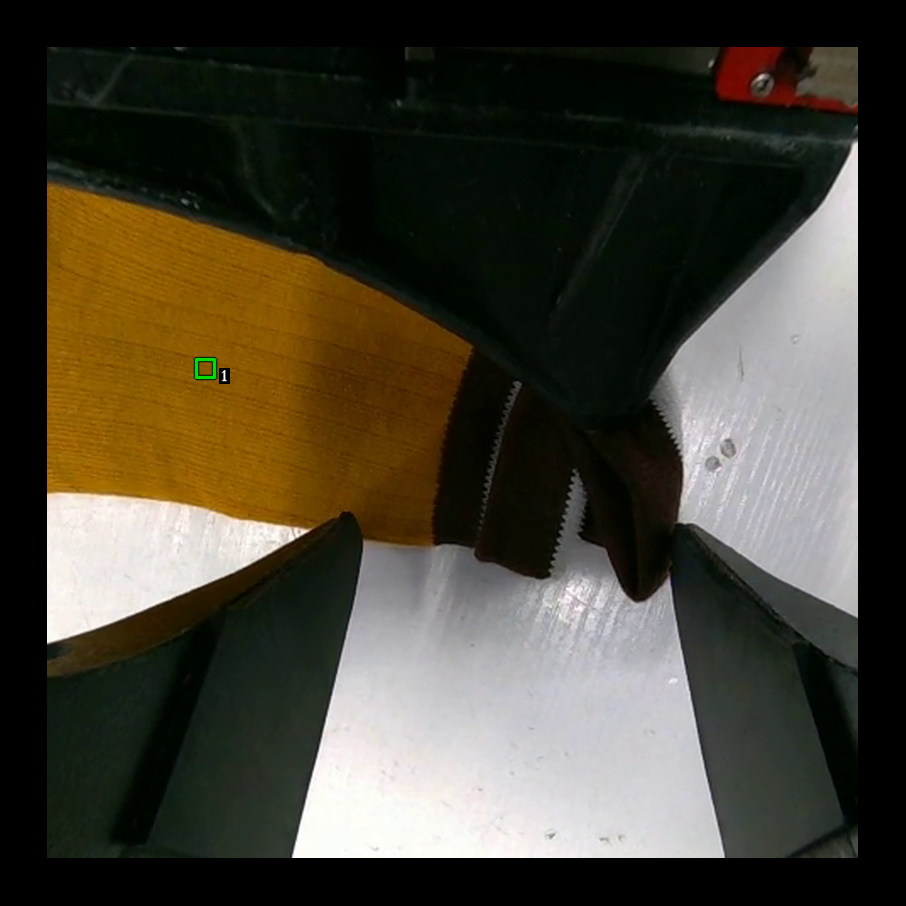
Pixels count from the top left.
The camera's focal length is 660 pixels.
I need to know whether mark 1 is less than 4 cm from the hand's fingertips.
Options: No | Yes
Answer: No
